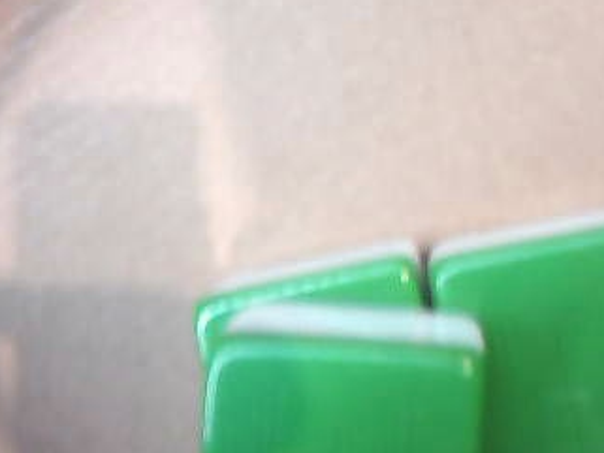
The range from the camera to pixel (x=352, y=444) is 97 mm.
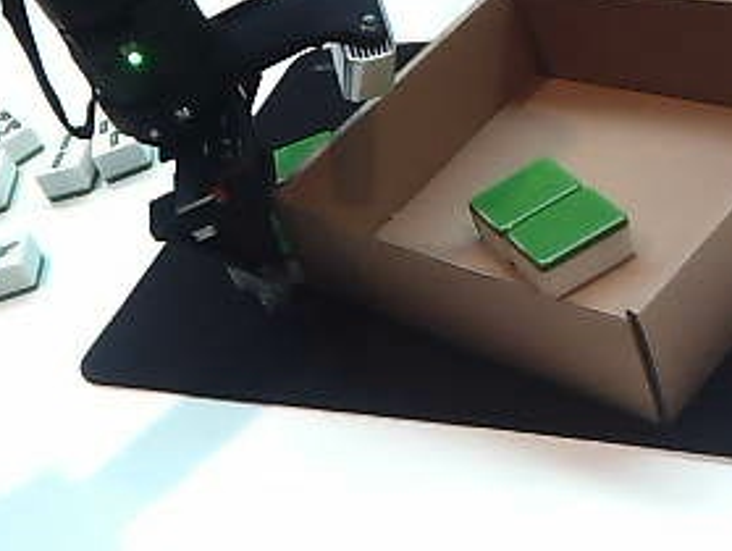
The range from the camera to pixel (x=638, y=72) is 611 mm.
